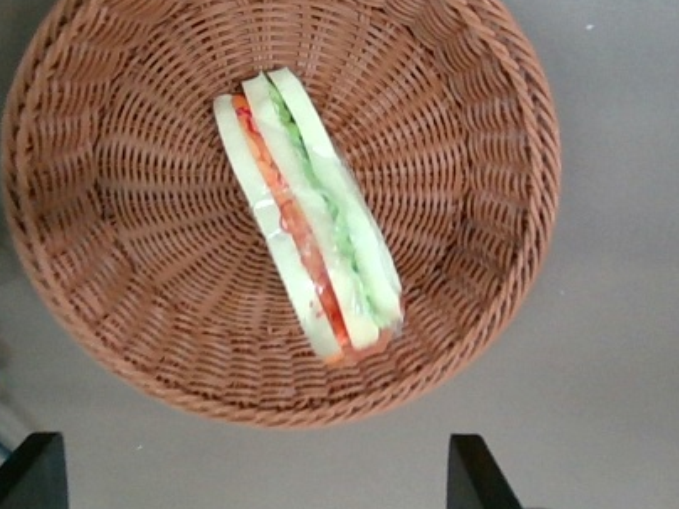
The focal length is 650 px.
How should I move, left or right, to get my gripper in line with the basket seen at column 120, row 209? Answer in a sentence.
In the photo, the basket seen at column 120, row 209 is found to the left of the gripper.
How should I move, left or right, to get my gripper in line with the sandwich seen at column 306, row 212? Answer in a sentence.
In the photo, the sandwich seen at column 306, row 212 is found to the right of the gripper.
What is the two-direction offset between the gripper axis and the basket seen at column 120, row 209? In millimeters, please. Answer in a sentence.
Aligning the claw with the basket seen at column 120, row 209 in the end effector's frame takes 101 mm left and 30 mm up.
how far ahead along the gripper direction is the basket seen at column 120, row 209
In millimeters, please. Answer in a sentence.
Depth-wise, along the approach, the basket seen at column 120, row 209 lies in front of the fingers by 237 mm.
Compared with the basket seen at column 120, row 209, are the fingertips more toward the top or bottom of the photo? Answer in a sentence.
The fingertips are closer to the bottom edge than the basket seen at column 120, row 209.
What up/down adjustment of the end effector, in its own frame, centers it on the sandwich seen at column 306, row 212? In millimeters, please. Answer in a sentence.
The TCP, moving up or down in gripper coordinates to center on the sandwich seen at column 306, row 212, needs to go 38 mm up.
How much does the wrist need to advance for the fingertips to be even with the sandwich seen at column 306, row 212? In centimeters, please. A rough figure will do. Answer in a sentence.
The forward offset of the sandwich seen at column 306, row 212 from the gripper's fingertips along the gripper's pointing direction is 16 cm.
